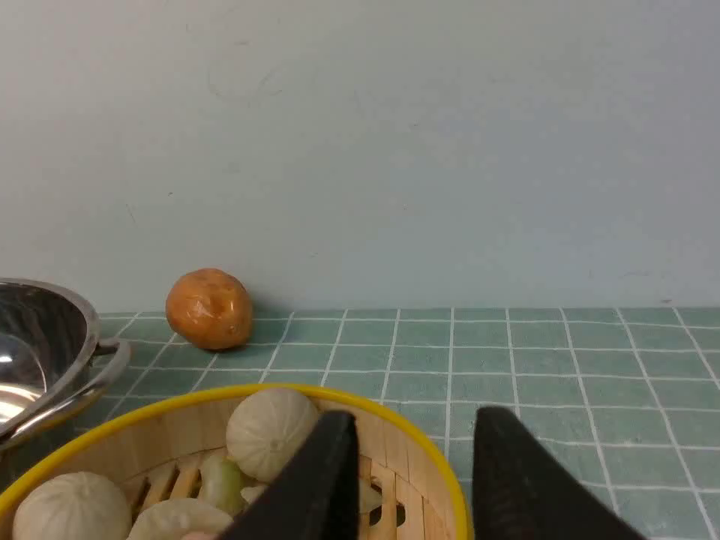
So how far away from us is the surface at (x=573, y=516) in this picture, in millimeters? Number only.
79
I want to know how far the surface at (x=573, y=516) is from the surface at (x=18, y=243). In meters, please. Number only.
0.652
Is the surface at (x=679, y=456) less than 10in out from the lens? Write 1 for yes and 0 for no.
0
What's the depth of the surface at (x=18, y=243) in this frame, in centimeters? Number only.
63.6
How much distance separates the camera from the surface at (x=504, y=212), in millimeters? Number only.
575
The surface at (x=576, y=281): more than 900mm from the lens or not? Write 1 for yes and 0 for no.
0
